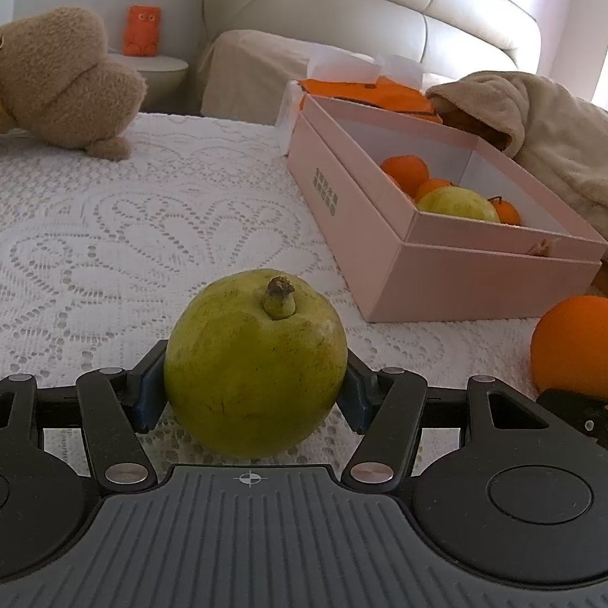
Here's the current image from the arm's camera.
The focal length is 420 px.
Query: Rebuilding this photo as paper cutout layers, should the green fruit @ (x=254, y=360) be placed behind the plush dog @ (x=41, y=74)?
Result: no
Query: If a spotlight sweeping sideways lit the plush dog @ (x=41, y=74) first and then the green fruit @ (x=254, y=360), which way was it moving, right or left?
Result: right
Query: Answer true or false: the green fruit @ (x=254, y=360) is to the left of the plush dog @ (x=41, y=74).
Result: false
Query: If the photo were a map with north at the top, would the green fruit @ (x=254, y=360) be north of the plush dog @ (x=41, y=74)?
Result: no
